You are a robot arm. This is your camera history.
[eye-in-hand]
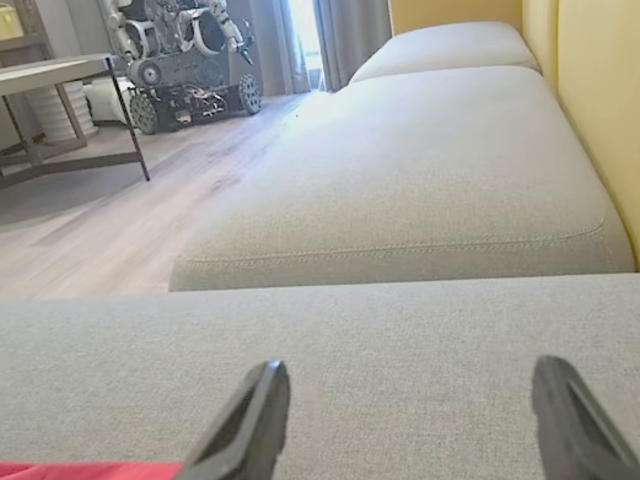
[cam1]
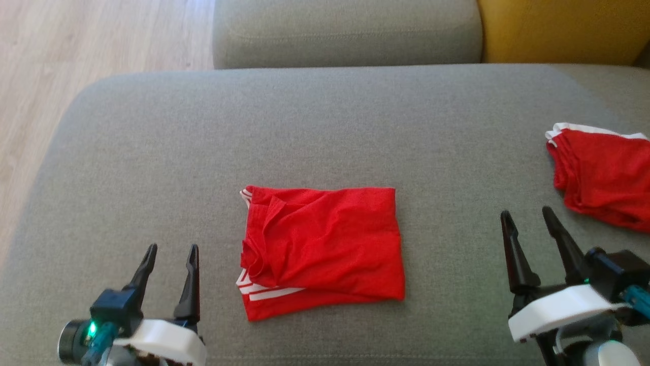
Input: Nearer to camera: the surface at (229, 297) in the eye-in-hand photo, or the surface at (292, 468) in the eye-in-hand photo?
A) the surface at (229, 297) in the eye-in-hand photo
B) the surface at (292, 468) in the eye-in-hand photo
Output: B)
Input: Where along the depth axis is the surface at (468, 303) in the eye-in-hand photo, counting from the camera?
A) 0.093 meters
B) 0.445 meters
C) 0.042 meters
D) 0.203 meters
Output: B)
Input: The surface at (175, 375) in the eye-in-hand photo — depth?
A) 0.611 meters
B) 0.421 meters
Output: B)
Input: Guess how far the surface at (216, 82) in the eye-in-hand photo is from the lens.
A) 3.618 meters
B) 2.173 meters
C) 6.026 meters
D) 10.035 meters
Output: A)
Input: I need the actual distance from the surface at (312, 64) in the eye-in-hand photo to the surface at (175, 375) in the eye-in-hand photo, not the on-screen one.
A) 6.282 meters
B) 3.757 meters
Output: B)
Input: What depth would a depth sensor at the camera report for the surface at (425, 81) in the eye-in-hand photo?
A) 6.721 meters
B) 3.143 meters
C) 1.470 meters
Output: C)
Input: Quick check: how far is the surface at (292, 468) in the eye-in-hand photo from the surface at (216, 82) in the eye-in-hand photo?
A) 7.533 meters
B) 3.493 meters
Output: B)
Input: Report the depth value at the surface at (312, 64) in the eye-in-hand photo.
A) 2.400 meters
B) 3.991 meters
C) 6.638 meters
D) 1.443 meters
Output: B)
